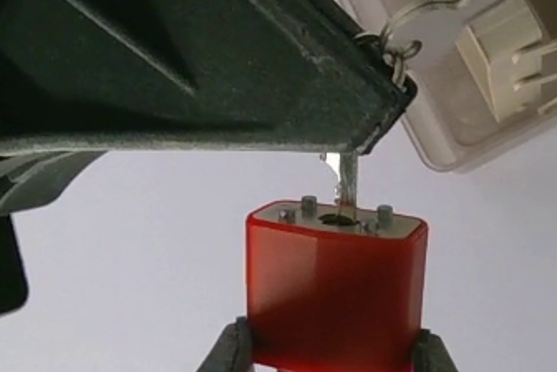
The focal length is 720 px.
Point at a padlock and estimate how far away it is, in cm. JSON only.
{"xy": [337, 258], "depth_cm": 13.0}
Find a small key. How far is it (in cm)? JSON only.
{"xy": [421, 34], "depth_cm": 12.2}
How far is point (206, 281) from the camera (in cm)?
75.2
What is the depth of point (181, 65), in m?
0.127
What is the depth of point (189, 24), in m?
0.124
